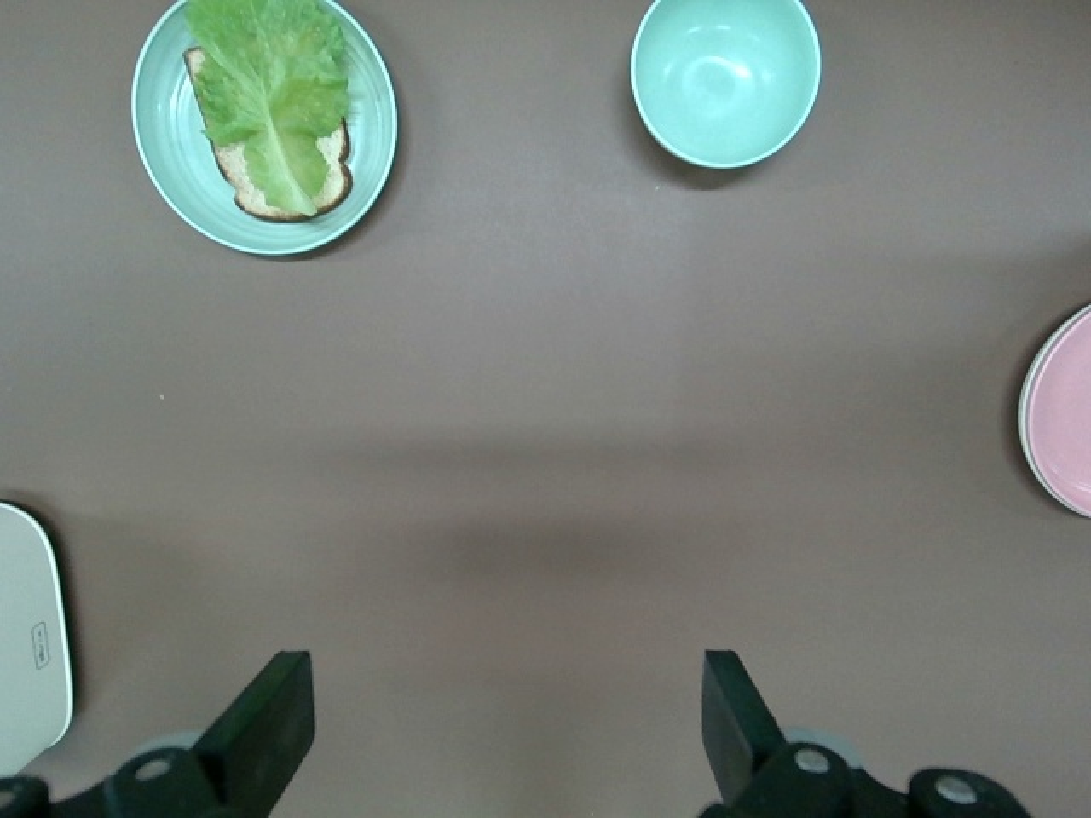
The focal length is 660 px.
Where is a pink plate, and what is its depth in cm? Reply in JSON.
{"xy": [1054, 404], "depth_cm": 53.5}
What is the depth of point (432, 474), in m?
0.563
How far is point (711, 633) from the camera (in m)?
0.587
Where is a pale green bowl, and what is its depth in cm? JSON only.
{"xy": [725, 72], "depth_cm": 49.8}
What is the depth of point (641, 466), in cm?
56.1
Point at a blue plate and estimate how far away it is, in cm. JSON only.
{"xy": [176, 152], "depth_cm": 50.8}
